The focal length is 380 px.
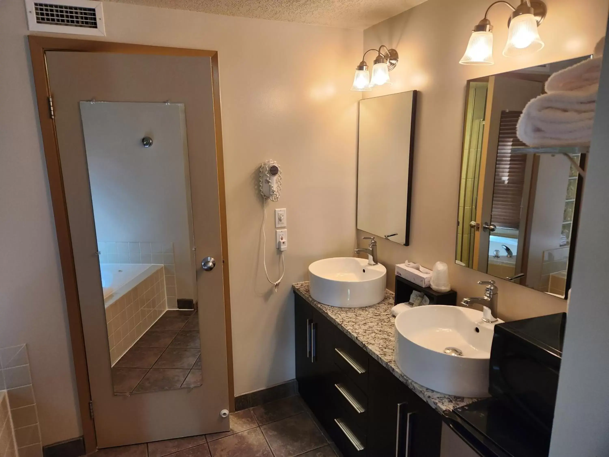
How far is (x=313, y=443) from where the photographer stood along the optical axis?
2143 millimetres

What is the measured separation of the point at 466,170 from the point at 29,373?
2331 mm

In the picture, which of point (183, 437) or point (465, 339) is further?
point (183, 437)

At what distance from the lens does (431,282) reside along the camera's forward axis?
1852 millimetres

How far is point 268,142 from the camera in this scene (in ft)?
7.21

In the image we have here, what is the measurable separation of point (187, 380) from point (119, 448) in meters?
0.52

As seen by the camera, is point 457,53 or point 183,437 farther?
point 183,437

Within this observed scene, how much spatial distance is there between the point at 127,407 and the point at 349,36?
2459 millimetres

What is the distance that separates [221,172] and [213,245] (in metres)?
0.39

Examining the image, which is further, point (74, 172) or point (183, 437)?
point (183, 437)

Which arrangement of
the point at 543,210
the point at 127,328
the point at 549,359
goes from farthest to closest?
the point at 127,328 > the point at 543,210 > the point at 549,359

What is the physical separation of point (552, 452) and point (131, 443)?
2190 millimetres

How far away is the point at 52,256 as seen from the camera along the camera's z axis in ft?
6.18

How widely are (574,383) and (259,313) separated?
6.26 feet

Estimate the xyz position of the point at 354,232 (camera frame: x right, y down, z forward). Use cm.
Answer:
(33, 3, 256)

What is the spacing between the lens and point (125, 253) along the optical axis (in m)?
1.96

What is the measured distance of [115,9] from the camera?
180cm

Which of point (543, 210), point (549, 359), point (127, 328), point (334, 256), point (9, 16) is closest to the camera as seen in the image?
point (549, 359)

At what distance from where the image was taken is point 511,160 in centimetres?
150

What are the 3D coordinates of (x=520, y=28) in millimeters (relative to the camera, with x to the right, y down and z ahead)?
(739, -681, 1309)

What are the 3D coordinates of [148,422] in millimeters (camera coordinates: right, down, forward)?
(-872, 1083, 2139)

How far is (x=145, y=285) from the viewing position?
2029 millimetres

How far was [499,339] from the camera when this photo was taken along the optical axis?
1.18 meters
